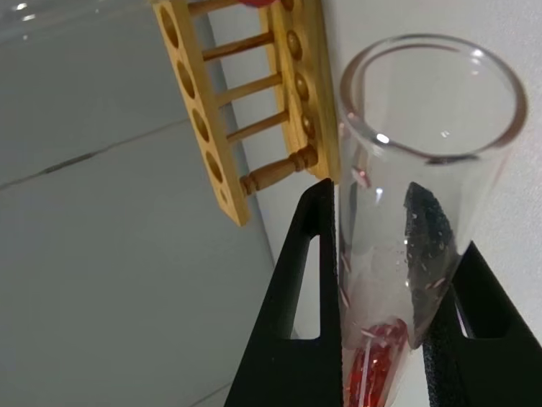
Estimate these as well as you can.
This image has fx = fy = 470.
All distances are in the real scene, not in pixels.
I want to know how far the point at (88, 247) is from the point at (533, 24). Tell me briefly.
Answer: Around 48.8 cm, point to point.
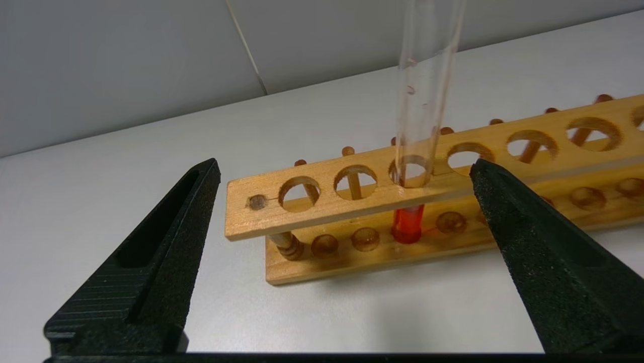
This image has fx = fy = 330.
I want to know how far the wooden rack seen at (528, 167) is from the point at (239, 79). Tell me briefly.
Answer: Around 30.0 cm, point to point.
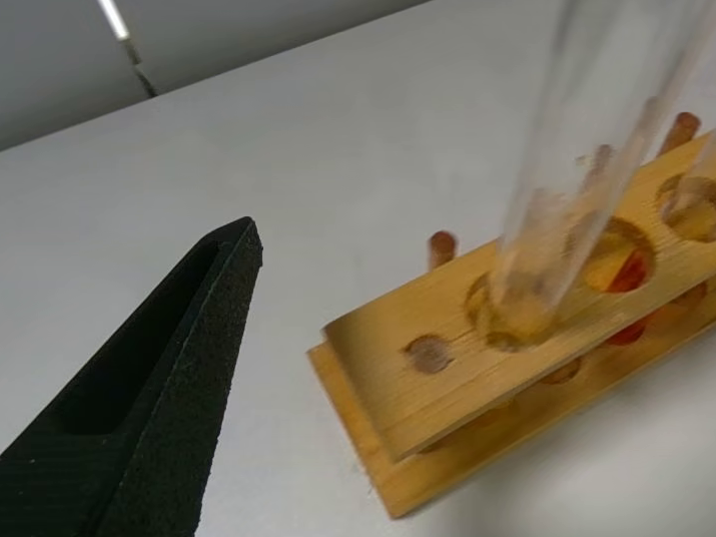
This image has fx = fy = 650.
I want to know how far the point at (256, 436) is from the yellow tube seen at (613, 93). Tell me briefly.
Answer: Around 18.3 cm, point to point.
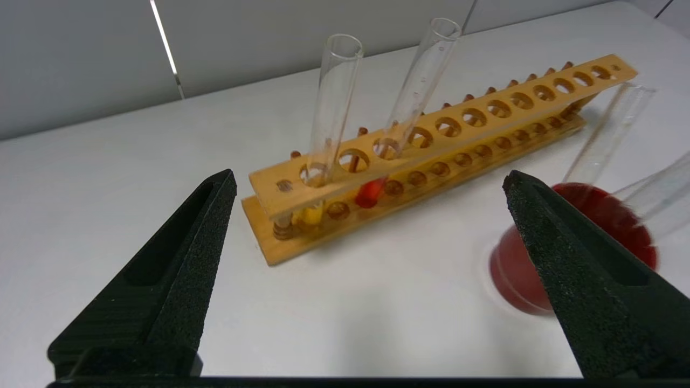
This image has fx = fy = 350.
I want to know how far the point at (39, 307) is from the yellow tube seen at (323, 129). Tell me briefly.
Answer: Around 24.8 cm, point to point.
